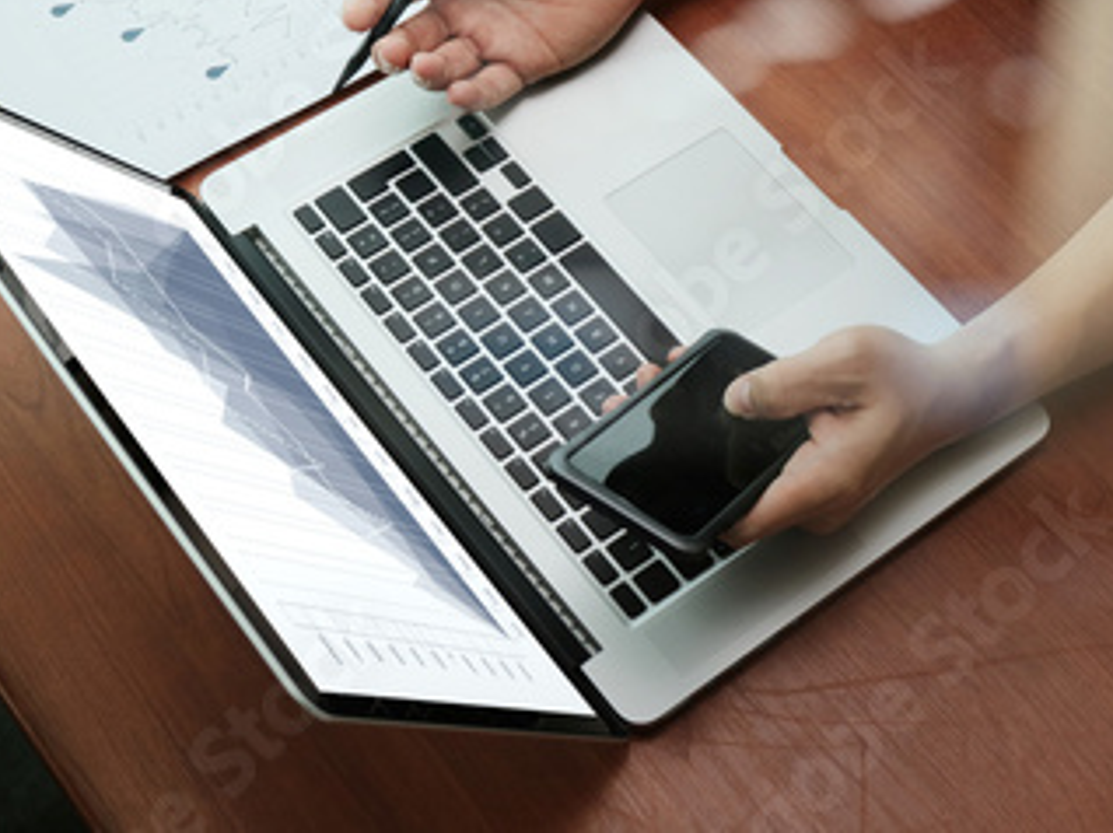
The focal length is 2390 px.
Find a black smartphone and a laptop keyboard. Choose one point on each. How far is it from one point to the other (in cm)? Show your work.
Black smartphone: pixel (684, 449), depth ≈ 107.2 cm
Laptop keyboard: pixel (505, 323), depth ≈ 113.6 cm
Difference in the image plane ≈ 10.4 cm
Depth difference = 113.6 − 107.2 = 6.4 cm
Total distance = √(difference in the image plane² + depth difference²) = √(10.4² + 6.4²) = 12.2 cm
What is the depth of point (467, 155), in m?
1.19
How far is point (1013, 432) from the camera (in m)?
1.12
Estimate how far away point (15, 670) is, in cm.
106.2
